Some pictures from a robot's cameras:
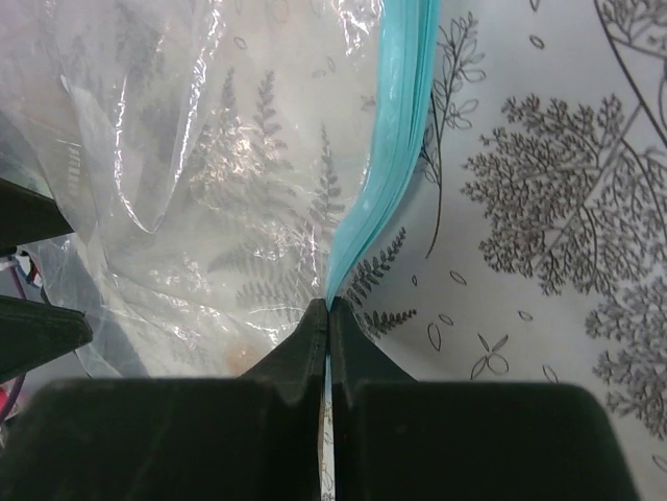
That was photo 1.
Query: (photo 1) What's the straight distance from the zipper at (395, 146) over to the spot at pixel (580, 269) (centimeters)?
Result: About 5.9 cm.
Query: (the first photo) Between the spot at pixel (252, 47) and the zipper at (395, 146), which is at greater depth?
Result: The spot at pixel (252, 47).
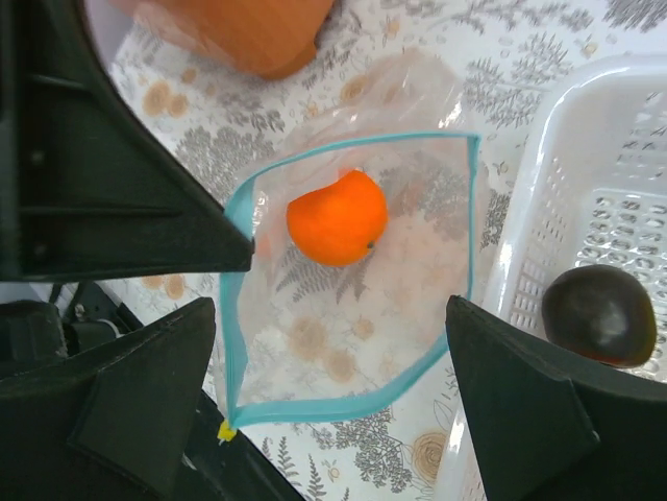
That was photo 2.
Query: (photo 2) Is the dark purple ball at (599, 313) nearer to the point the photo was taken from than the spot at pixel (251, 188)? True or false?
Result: False.
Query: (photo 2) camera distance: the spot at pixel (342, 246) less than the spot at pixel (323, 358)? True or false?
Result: True.
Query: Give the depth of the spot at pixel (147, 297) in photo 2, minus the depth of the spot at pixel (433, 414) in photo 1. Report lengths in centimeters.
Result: 44.1 cm.
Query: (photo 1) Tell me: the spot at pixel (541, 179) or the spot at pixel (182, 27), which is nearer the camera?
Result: The spot at pixel (541, 179).
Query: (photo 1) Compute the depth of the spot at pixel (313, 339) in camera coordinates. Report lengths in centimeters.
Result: About 10.1 cm.
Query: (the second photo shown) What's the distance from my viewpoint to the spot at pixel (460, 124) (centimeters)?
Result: About 34.9 cm.
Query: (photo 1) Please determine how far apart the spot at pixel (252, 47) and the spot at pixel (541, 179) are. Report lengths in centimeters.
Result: About 10.4 cm.
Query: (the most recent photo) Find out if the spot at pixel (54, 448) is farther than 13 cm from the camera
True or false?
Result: False.
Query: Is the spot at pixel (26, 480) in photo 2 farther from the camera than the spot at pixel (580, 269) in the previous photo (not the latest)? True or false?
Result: False.
